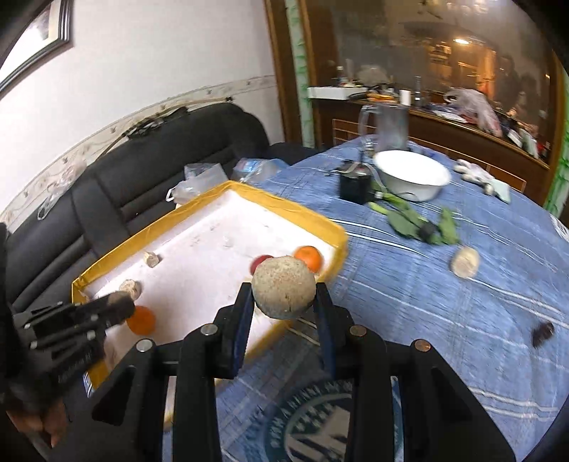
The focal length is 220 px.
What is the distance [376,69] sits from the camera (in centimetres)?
80.0

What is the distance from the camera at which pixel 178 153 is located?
0.86 m

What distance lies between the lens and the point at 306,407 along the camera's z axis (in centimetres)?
14.1

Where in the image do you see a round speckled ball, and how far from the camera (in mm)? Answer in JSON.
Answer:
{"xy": [283, 286], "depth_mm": 101}

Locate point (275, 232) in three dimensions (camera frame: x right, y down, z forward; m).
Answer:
(-0.008, -0.003, 0.306)

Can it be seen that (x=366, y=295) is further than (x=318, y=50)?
No

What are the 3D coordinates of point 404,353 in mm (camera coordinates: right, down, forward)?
(47, 45, 65)

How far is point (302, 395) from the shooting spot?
15.0cm

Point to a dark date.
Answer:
(543, 332)

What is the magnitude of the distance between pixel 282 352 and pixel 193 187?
55.3 cm

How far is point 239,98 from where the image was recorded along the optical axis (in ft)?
3.86

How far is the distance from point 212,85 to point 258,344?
1.35 m

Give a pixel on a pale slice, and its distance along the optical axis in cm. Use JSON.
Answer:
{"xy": [465, 262], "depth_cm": 19.7}

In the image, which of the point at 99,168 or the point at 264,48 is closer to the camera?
the point at 99,168

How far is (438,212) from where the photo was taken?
303mm

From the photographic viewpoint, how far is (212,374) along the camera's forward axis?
2.41 inches

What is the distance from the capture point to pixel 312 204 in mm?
348

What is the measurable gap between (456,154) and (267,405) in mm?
923

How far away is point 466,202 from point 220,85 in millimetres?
1327

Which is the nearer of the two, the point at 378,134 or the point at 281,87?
the point at 378,134
